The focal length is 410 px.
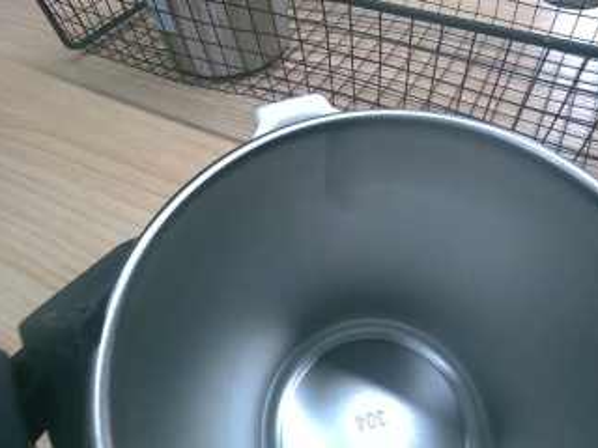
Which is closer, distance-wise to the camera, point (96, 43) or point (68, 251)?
point (68, 251)

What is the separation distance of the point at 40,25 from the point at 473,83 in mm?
349

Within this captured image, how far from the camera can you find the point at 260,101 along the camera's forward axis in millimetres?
256

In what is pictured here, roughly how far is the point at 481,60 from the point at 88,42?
0.282m

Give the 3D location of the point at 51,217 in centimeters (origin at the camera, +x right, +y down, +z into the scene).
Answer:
(-12.8, -0.3, 22.1)

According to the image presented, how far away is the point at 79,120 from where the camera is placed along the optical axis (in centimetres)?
26.8

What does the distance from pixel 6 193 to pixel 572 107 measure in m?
0.321

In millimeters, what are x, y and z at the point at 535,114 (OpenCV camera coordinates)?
(133, -62, 218)

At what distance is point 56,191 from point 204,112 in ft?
0.305

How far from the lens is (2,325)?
0.186 meters

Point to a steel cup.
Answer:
(421, 280)

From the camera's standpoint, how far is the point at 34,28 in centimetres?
35.1

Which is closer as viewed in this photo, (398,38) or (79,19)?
(398,38)

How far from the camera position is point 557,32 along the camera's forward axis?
10.51 inches

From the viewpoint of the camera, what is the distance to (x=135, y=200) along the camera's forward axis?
0.220 m

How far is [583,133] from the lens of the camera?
0.206 metres

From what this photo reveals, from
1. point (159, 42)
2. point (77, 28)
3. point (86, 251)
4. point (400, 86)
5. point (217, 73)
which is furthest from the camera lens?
point (77, 28)

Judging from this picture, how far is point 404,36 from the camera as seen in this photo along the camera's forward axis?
0.279 meters
